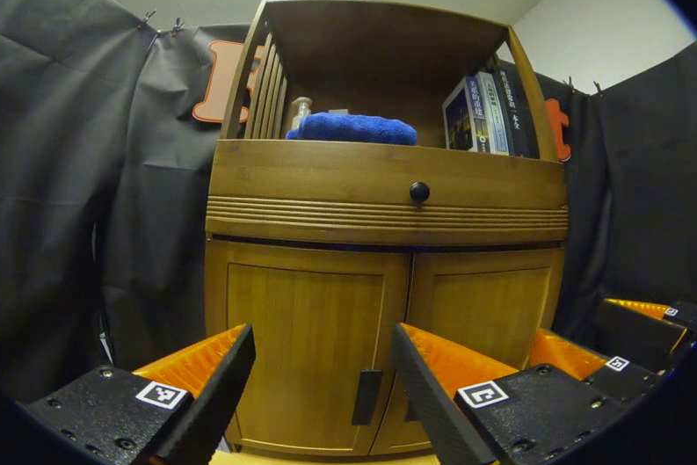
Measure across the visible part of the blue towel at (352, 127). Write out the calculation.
Actual size ≈ 16.8 cm
Opposite edges: (300, 125), (415, 131)
Size in the image = √((415 − 300)² + (131 − 125)²) = 115 px
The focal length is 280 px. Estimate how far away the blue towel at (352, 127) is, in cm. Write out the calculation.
Distance = focal length × actual size / size in the image = 280 × 16.8 / 115 = 40.9 cm
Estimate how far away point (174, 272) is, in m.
0.636
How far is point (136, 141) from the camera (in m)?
0.627
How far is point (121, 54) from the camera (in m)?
0.572
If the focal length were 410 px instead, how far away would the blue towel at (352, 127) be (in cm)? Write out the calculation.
Distance = focal length × actual size / size in the image = 410 × 16.8 / 115 = 59.9 cm
